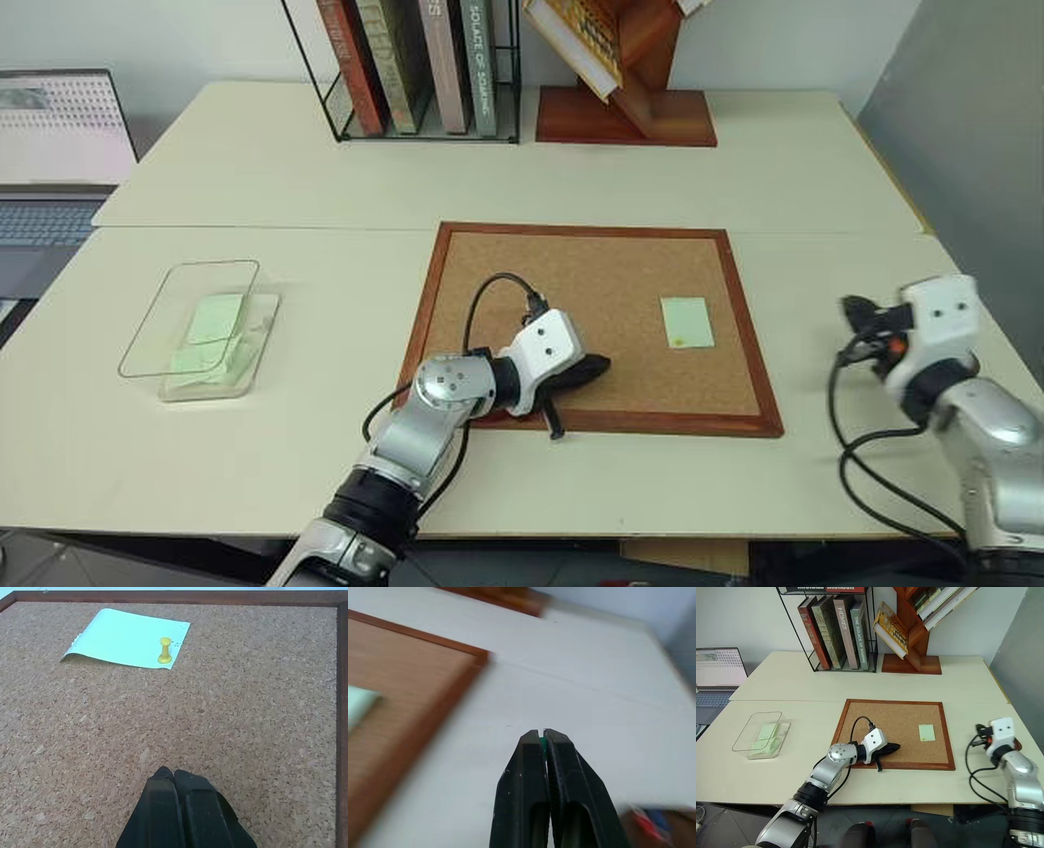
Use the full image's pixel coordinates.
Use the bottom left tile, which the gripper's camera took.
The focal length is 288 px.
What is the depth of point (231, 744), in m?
0.12
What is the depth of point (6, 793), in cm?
11.6
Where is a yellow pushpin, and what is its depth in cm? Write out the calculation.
Position in the image: (165, 651)
Edges: (164, 637), (164, 663)
Apparent size = 663 − 637 = 26 px
True size ≈ 1.4 cm
Distance = focal length × true size ÷ apparent size = 288 × 1.4 ÷ 26 = 15.5 cm
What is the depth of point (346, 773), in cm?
10.0
